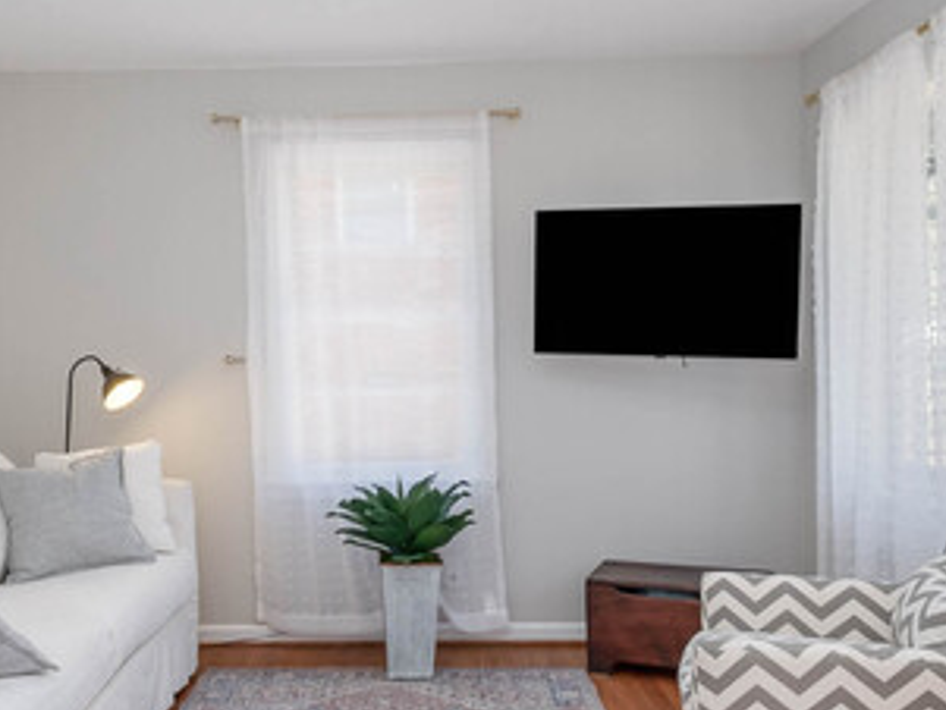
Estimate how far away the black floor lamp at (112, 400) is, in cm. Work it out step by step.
Edge pixels: (72, 361), (72, 451)
Actual size ≈ 33.9 cm
Size in pixels = 451 − 361 = 90 px
Focal length ≈ 1050 px
Depth = focal length × actual size ÷ size in pixels = 1050 × 33.9 ÷ 90 = 395.5 cm
